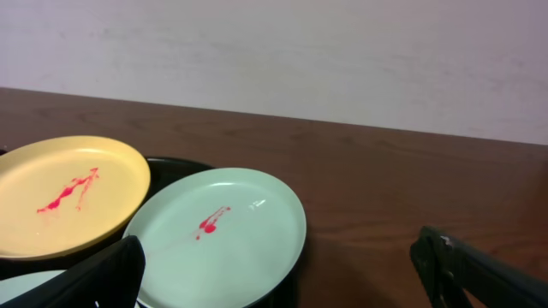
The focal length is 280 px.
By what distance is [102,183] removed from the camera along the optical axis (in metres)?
0.344

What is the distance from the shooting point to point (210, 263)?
0.869 ft

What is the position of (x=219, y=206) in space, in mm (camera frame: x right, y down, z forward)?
(-60, 62, 323)

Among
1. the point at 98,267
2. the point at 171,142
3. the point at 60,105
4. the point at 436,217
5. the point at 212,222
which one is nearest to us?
the point at 98,267

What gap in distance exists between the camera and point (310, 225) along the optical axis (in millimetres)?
336

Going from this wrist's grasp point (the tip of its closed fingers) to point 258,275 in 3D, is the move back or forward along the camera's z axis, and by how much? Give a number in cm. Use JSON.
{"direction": "forward", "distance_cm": 15.7}

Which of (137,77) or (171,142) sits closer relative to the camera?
(171,142)

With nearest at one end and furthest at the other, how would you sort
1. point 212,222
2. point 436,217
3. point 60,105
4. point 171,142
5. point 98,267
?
1. point 98,267
2. point 212,222
3. point 436,217
4. point 171,142
5. point 60,105

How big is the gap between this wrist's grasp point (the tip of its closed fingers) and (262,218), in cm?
21.5

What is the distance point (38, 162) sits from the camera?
0.350m

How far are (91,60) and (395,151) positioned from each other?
65.0 centimetres

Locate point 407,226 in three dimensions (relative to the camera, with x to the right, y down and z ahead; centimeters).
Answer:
(17.0, 9.2, 34.7)

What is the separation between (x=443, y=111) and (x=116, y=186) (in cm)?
63.2

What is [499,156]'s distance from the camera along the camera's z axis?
527mm

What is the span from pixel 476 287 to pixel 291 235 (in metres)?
0.219

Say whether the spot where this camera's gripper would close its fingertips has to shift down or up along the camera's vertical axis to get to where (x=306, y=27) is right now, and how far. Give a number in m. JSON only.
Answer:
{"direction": "up", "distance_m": 0.273}

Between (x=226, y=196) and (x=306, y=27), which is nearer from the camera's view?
(x=226, y=196)

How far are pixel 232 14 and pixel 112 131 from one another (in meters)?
0.308

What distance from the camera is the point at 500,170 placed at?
1.582 ft

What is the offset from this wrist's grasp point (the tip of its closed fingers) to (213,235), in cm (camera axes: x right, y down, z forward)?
(-6.1, 5.2, 19.6)

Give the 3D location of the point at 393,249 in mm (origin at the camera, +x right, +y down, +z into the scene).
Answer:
(138, 110, 314)

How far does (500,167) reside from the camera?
19.46 inches

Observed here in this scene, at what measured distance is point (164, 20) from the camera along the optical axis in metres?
0.530

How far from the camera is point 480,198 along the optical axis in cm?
40.9

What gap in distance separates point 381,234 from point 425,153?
0.263 m

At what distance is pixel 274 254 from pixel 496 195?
37.2cm

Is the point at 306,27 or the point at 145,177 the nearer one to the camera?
the point at 145,177
